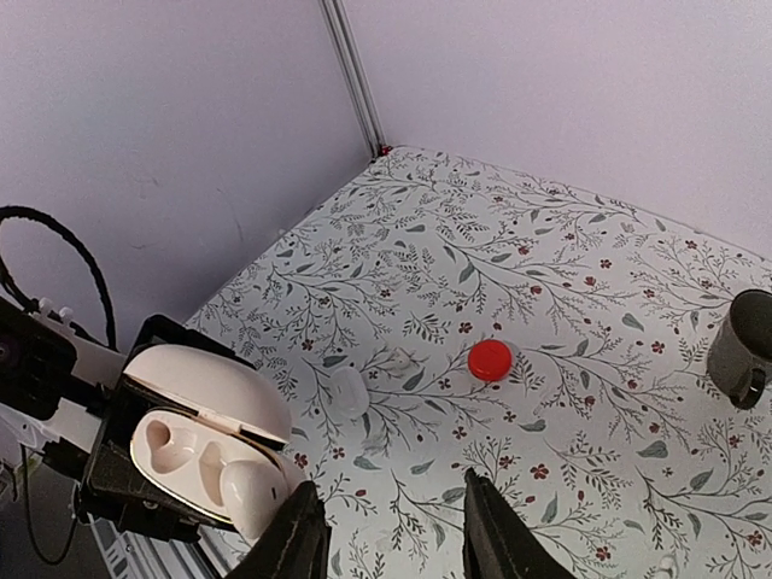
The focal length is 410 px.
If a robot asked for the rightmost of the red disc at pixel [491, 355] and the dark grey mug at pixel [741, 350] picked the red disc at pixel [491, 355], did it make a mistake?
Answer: Yes.
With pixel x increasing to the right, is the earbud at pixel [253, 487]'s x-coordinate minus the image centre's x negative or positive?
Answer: Negative.
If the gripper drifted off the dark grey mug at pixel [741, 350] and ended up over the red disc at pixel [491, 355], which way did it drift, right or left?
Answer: Left.
